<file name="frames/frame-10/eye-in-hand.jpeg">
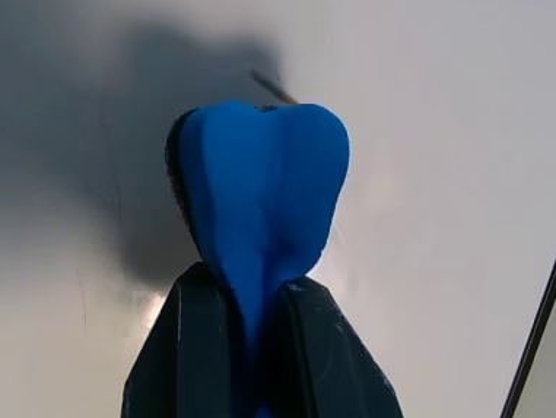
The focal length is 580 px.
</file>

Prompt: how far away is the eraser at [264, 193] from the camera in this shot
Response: 11.1 centimetres.

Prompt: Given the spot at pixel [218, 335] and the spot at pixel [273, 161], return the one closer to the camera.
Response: The spot at pixel [218, 335].

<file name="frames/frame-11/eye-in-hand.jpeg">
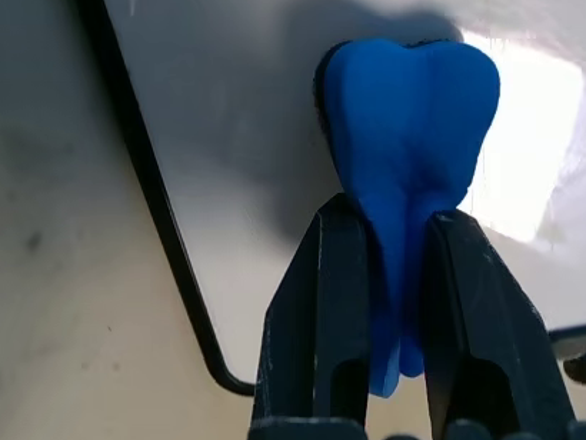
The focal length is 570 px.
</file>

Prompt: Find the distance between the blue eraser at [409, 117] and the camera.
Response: 10.6 centimetres.

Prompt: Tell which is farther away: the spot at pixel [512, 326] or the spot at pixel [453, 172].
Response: The spot at pixel [453, 172].

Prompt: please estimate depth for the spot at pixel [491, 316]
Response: 8.5 centimetres.

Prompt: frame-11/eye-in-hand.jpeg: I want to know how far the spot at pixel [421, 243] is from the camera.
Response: 11.1 centimetres.

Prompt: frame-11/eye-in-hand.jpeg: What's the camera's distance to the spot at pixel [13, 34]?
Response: 10.0 centimetres.

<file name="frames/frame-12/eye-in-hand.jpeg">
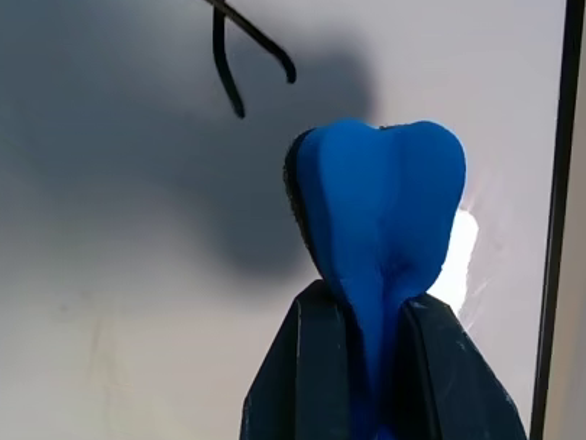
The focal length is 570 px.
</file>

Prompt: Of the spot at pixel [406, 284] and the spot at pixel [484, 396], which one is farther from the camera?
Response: The spot at pixel [406, 284].

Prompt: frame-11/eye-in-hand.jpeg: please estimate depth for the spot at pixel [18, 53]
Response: 10.1 centimetres.

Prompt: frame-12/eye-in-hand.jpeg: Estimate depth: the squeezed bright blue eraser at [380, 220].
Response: 10.9 centimetres.

